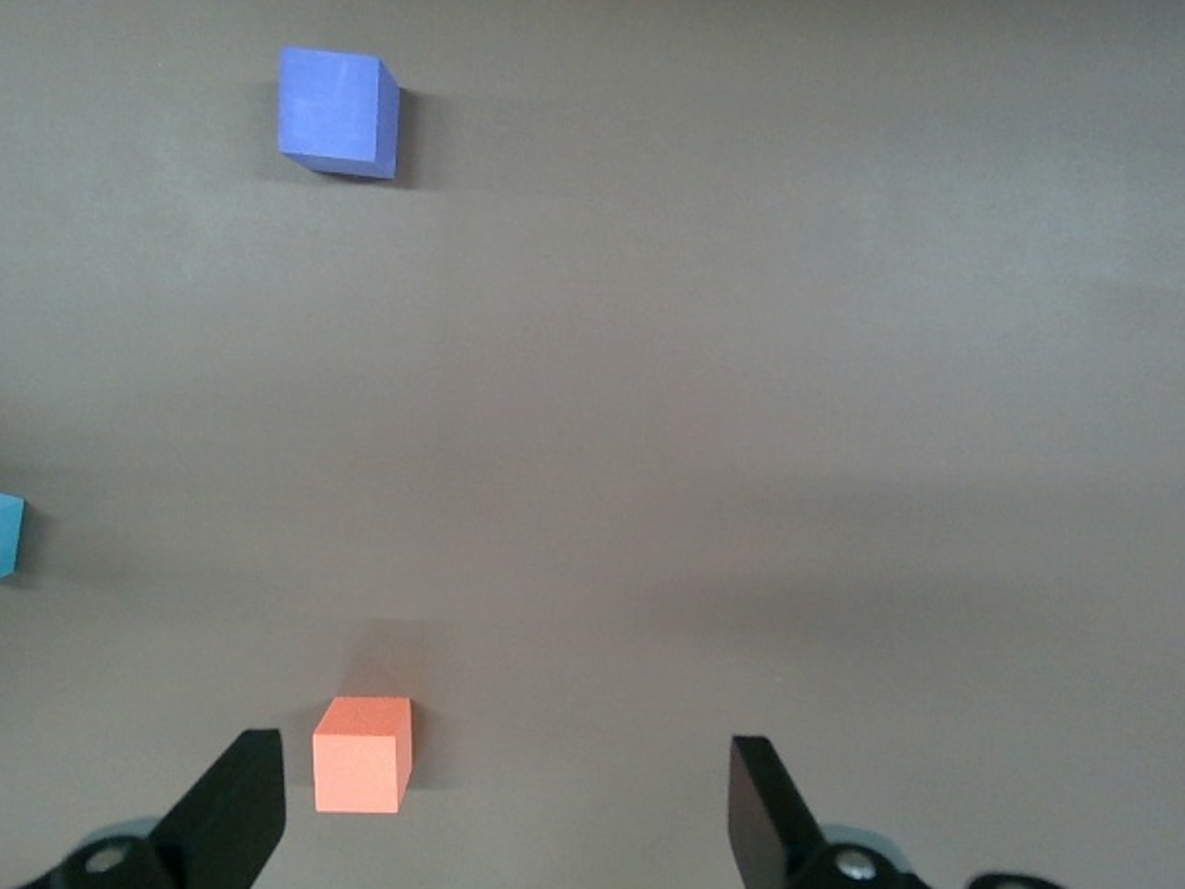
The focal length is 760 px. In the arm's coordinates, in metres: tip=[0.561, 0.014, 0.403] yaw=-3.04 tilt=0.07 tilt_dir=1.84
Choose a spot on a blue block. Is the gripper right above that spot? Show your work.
Blue block: pixel (337, 96)
Where the gripper would land: (536, 455)
Error right in the image ≈ -0.114 m
Error up in the image ≈ 0.231 m
Image right, in the arm's axes = (cos(yaw), sin(yaw)) = (cos(-3.04), sin(-3.04)) = (-0.995, -0.101)
Image up, in the arm's axes = (-sin(yaw), cos(yaw)) = (0.101, -0.995)
Move = error right × image right + error up × image up = -0.114 × (-0.995, -0.101) + 0.231 × (0.101, -0.995) = (0.137, -0.218) m
Target = tip + move = (0.561, 0.014) + (0.137, -0.218) = (0.698, -0.204) m
Distance to move = √(0.137² + (-0.218)²) = 0.257 m
Lined up (within 0.02 m)? 0.257 ≥ 0.02, so no
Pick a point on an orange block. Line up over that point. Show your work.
Orange block: pixel (365, 758)
Where the gripper would land: (536, 455)
Error right in the image ≈ -0.128 m
Error up in the image ≈ -0.211 m
Image right, in the arm's axes = (cos(yaw), sin(yaw)) = (cos(-3.04), sin(-3.04)) = (-0.995, -0.101)
Image up, in the arm's axes = (-sin(yaw), cos(yaw)) = (0.101, -0.995)
Move = error right × image right + error up × image up = -0.128 × (-0.995, -0.101) + (-0.211) × (0.101, -0.995) = (0.106, 0.223) m
Target = tip + move = (0.561, 0.014) + (0.106, 0.223) = (0.667, 0.237) m
Distance to move = √(0.106² + 0.223²) = 0.247 m
Lined up already (within 0.02 m)? 0.247 ≥ 0.02, so no
